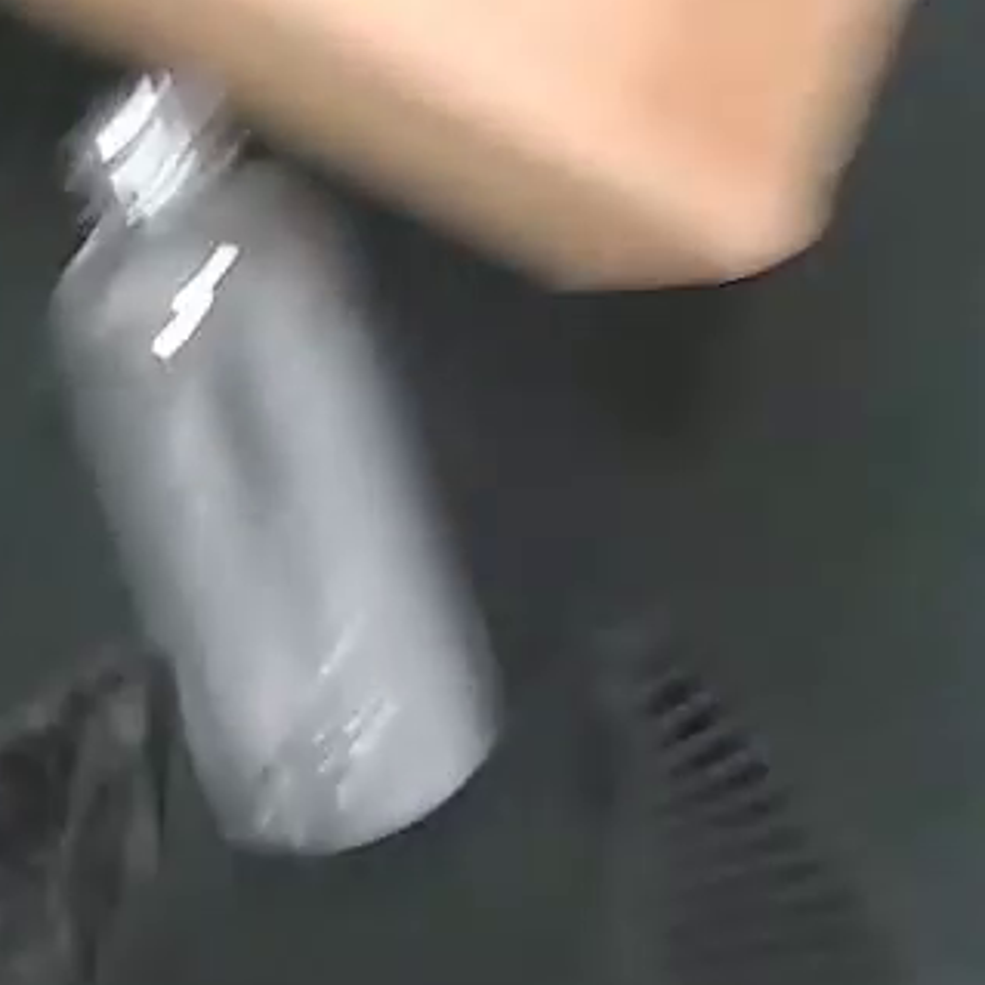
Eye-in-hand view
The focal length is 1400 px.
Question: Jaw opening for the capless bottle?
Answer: 5.2 cm

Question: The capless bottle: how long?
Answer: 12.4 cm

